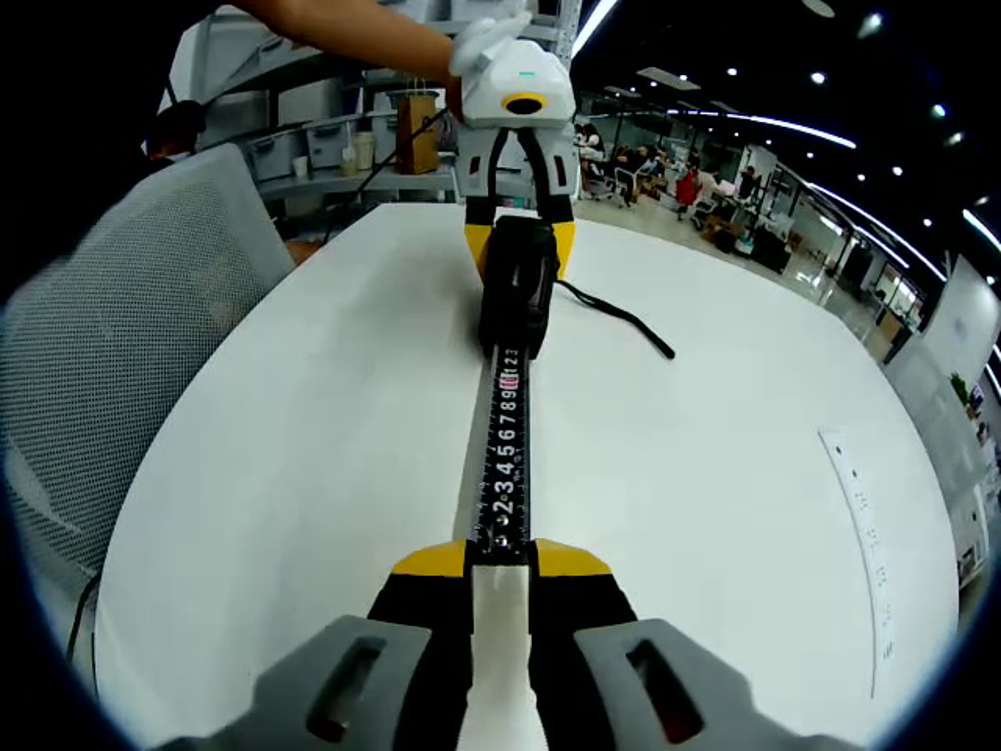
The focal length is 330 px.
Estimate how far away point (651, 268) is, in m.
0.411
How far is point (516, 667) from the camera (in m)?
0.103
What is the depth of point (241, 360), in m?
0.206
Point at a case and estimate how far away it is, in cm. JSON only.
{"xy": [516, 290], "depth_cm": 19.9}
